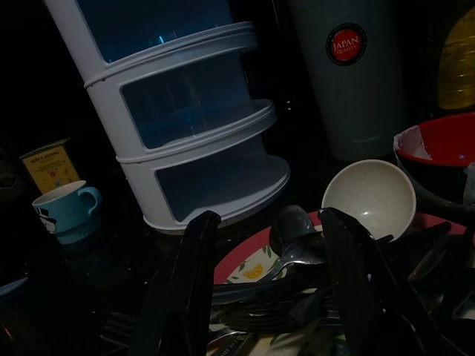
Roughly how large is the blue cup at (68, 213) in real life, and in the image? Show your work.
Actual span: about 9.7 cm
Opposite edges: (44, 226), (101, 197)
Span in the image = sqrt((101 - 44)^2 + (226 - 197)^2) = 64 px
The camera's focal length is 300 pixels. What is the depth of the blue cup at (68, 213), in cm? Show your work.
Distance from the camera = focal length * actual span / span in the image = 300 * 9.7 / 64 = 45.5 cm
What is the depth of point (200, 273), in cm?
7.5
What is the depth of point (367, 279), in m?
0.070
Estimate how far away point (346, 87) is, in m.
0.398
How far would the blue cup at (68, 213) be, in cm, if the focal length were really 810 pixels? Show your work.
Distance from the camera = focal length * actual span / span in the image = 810 * 9.7 / 64 = 122.8 cm
